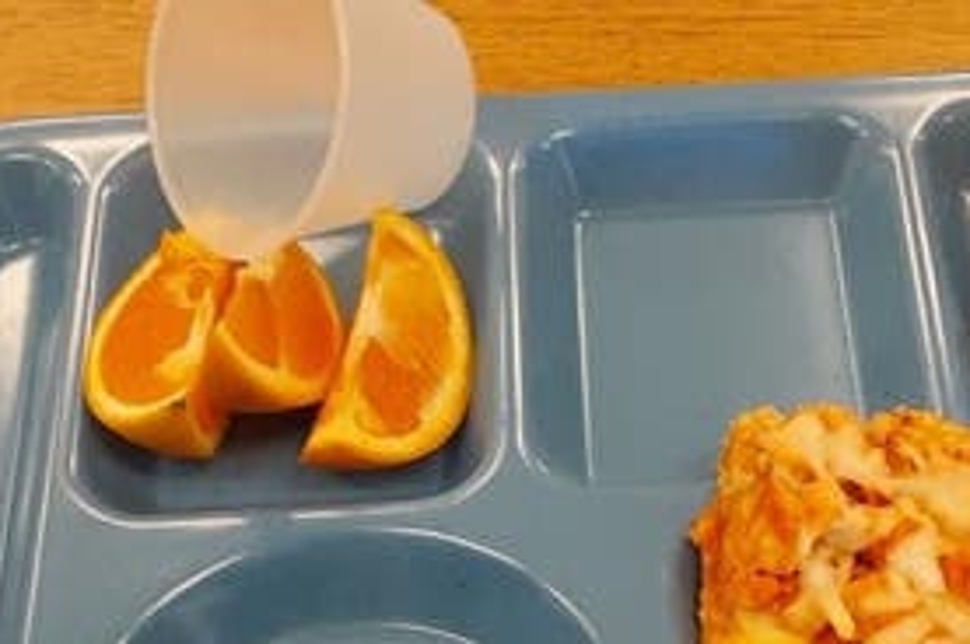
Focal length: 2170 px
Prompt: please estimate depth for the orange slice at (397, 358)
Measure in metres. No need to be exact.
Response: 0.45 m

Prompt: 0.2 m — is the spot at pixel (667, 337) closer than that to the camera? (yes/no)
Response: No

